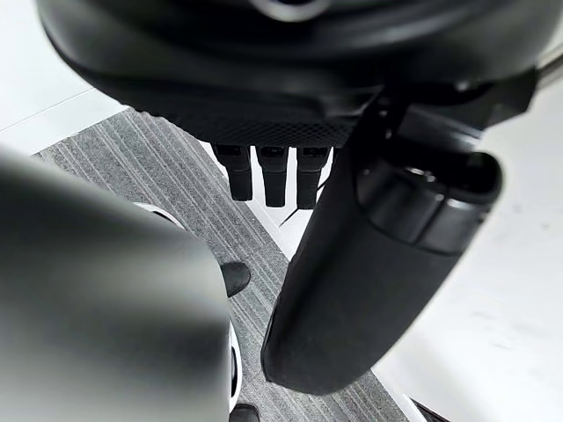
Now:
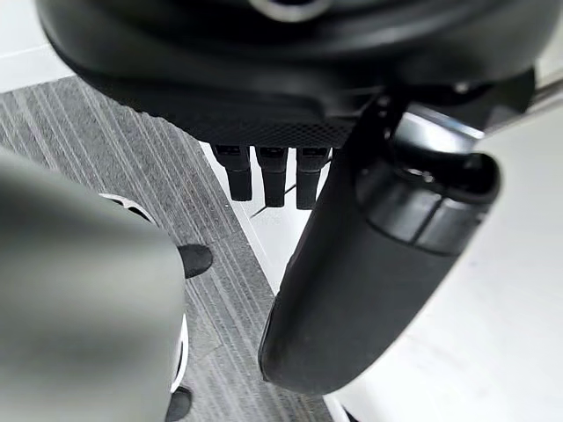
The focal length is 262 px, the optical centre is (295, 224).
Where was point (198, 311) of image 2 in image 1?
[246, 327]
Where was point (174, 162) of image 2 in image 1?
[196, 188]
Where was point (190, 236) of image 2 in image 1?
[225, 256]
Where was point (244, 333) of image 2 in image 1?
hidden
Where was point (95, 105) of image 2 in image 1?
[115, 150]
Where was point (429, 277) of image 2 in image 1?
on the gripper
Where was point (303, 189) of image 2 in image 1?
on the gripper
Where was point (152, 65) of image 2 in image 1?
on the gripper
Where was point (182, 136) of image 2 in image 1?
[199, 162]
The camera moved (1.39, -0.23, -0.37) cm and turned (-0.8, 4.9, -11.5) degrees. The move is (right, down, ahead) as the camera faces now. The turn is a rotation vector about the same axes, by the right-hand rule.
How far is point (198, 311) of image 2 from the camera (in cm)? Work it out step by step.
Match in image 1: (246, 327)
Lens distortion: small
With the camera's turn undone = (246, 327) rotated by (0.8, -4.9, 11.5) degrees = (203, 311)
Parallax in x = 203 − 198 = 5 px, too small to triangulate
Depth by eye ≈ 56.3 cm
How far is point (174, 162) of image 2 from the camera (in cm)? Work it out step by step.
Match in image 1: (196, 188)
Lens distortion: small
With the camera's turn undone = (196, 188) rotated by (0.8, -4.9, 11.5) degrees = (179, 161)
Parallax in x = 179 − 174 = 5 px, too small to triangulate
Depth by eye ≈ 58.2 cm
